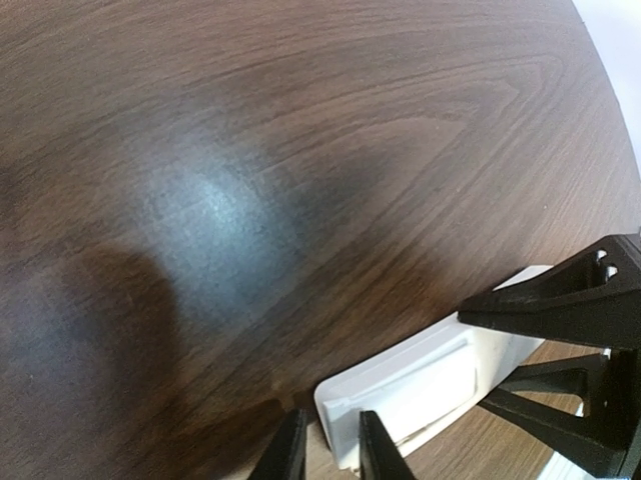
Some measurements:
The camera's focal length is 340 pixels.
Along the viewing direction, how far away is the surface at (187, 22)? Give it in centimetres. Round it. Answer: roughly 9 cm
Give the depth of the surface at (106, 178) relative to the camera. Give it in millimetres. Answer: roughly 83 mm
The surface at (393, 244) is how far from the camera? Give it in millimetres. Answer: roughly 129 mm
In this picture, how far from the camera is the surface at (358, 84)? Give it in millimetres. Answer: roughly 126 mm
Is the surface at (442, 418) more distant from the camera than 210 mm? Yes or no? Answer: no
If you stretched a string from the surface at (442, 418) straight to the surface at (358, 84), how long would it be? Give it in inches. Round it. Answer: roughly 5 in
